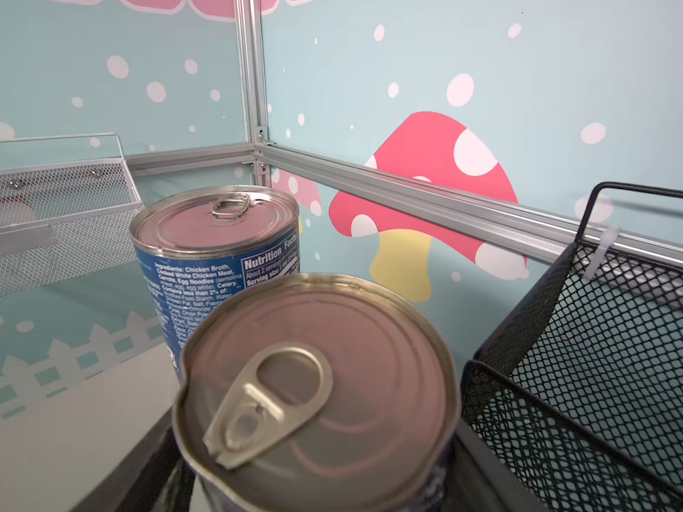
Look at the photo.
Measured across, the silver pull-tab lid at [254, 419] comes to 2.0cm.
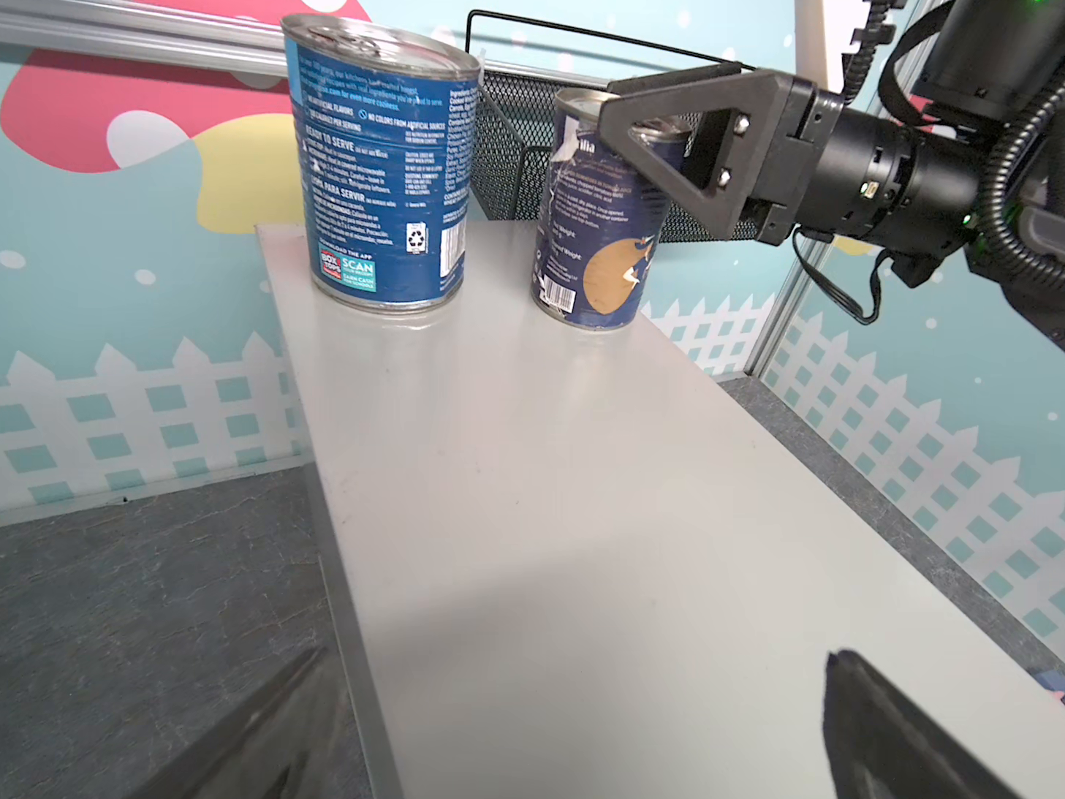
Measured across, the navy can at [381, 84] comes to 7.6cm.
